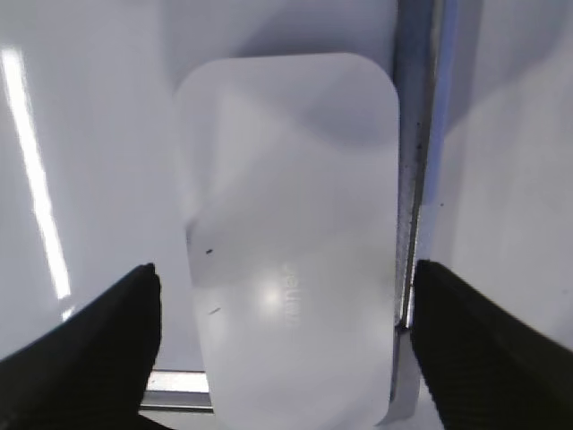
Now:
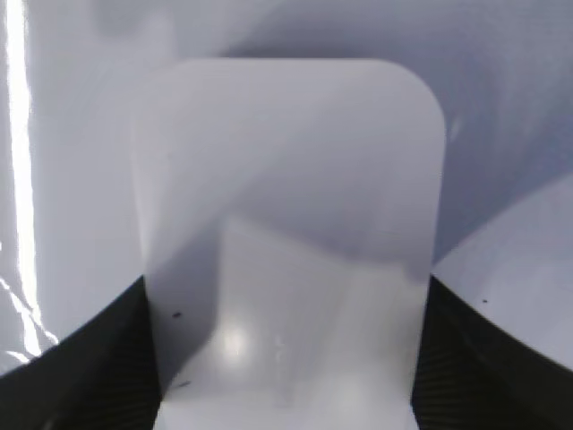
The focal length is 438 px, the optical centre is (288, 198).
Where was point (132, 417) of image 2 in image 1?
on the gripper
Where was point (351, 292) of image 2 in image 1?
out of view
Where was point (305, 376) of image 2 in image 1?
out of view
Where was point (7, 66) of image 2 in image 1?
out of view
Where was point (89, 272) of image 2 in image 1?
out of view
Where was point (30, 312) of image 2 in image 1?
out of view
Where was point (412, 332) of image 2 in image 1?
moved
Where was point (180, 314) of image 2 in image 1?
moved
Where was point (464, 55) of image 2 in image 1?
out of view
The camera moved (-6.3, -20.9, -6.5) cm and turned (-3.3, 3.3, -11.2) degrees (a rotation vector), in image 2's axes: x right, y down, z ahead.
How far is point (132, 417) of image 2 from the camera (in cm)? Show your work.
Match in image 1: it moves with the camera, so can't triangulate
Depth by eye ≈ 8.6 cm
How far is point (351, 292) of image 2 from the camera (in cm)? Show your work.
Match in image 1: out of view, so can't triangulate
Depth by eye ≈ 9.9 cm
